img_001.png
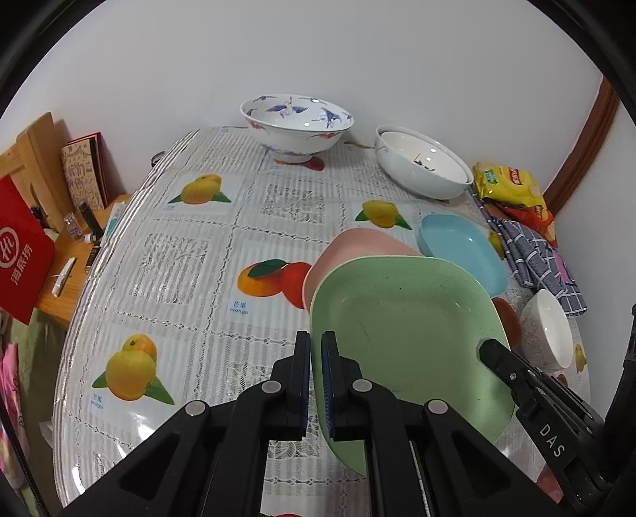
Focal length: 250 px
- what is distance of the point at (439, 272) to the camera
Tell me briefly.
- 6.5 inches, roughly.
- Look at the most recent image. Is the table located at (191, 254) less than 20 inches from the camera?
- Yes
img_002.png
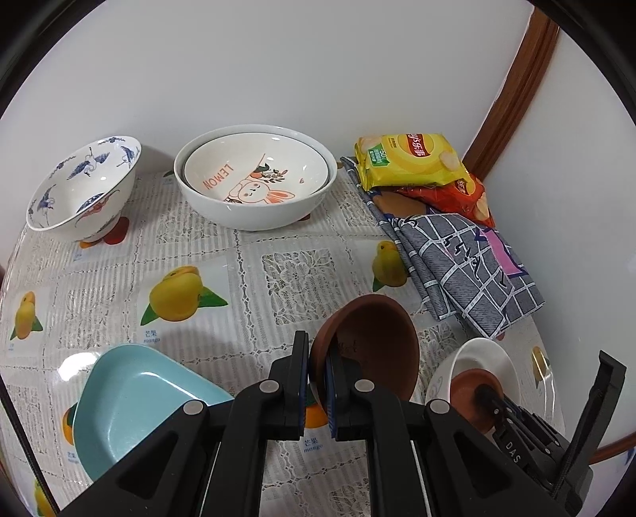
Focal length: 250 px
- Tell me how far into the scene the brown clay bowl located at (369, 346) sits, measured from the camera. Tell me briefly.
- The camera is 5.3 inches from the brown clay bowl located at (369, 346).
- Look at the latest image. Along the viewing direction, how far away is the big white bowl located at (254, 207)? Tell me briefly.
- It's roughly 8.3 inches from the lens.
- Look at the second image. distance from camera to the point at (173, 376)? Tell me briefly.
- Around 5.7 inches.
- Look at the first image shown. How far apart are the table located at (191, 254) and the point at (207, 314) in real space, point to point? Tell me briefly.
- That's roughly 2.9 inches.
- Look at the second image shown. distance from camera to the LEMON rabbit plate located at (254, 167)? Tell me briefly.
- Close to 12.8 inches.
